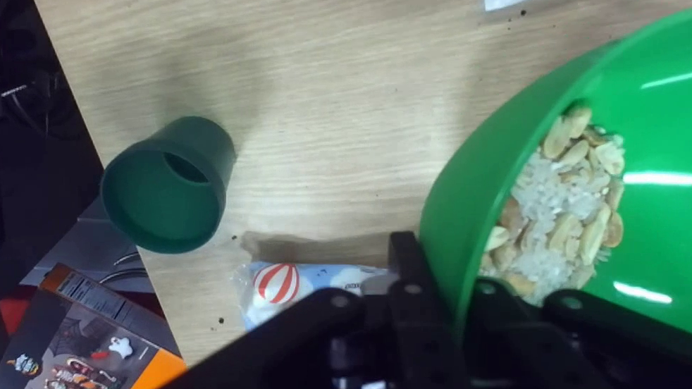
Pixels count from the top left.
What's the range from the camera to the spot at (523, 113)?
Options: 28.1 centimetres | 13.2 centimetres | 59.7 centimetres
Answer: 13.2 centimetres
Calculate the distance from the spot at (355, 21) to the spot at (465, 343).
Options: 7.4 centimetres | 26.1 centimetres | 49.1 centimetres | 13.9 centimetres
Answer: 26.1 centimetres
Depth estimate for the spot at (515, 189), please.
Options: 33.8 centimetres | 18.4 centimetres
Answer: 18.4 centimetres
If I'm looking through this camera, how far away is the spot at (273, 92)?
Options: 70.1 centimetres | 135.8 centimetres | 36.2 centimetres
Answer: 36.2 centimetres
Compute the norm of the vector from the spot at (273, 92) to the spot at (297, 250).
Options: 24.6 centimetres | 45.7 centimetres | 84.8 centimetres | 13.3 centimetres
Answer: 13.3 centimetres
